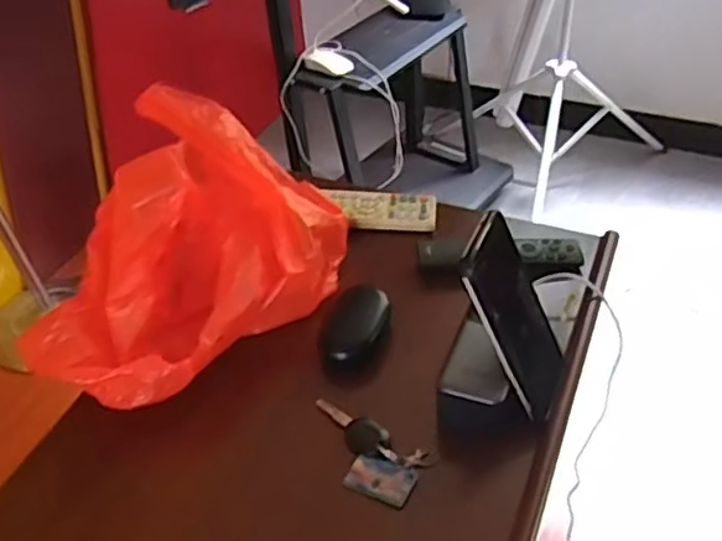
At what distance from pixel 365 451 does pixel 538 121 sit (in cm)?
181.0

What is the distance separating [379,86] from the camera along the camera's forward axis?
5.542ft

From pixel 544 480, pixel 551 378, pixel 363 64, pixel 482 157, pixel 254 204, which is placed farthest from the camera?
pixel 482 157

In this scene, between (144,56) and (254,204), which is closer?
(254,204)

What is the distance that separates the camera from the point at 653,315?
1860 millimetres

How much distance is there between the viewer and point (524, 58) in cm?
223.3

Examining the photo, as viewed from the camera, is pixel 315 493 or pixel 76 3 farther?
pixel 76 3

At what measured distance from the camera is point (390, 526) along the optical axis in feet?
1.791

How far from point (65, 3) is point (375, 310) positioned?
1.413 meters

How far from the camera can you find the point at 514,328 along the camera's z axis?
56.9cm

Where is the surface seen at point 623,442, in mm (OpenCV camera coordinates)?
(624, 409, 1751)

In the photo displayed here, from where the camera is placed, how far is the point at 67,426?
61.8cm

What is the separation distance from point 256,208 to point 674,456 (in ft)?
4.664

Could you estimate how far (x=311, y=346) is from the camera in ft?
2.145

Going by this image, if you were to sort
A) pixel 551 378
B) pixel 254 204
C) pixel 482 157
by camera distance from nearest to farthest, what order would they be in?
pixel 551 378, pixel 254 204, pixel 482 157

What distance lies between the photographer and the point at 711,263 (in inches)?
74.67

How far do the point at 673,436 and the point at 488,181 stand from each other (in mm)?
963

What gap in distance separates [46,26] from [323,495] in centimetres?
158.6

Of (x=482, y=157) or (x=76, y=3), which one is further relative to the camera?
(x=482, y=157)

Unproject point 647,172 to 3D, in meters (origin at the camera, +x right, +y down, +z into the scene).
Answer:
(0.939, -0.322, 2.413)

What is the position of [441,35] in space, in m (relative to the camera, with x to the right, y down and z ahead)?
(0.208, -0.607, 1.924)

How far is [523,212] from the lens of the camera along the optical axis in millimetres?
2328

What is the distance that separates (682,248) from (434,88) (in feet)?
3.169
